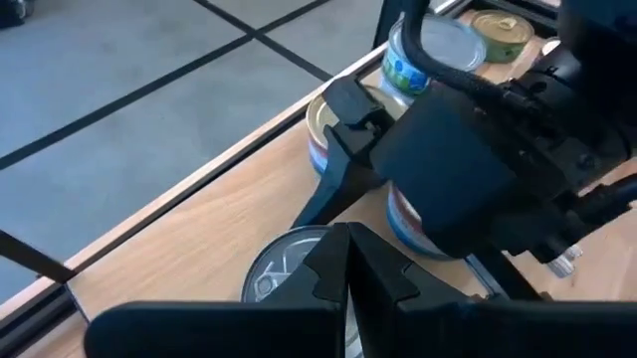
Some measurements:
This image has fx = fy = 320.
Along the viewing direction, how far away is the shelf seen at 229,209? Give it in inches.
10.0 inches

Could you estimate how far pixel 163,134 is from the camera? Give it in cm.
145.4 centimetres

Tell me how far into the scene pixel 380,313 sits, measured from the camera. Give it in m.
0.069 metres

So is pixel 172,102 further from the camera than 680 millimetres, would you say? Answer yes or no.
Yes

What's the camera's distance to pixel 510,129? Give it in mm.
119 millimetres

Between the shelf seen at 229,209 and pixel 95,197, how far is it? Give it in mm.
1287 millimetres

